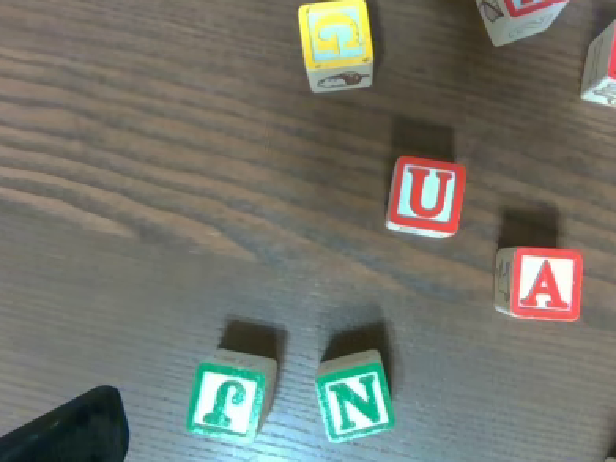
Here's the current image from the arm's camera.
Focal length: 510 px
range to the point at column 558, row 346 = 234 millimeters
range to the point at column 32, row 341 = 261 millimeters
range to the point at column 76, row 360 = 258 millimeters
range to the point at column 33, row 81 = 271 millimeters
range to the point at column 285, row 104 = 257 millimeters
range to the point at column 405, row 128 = 250 millimeters
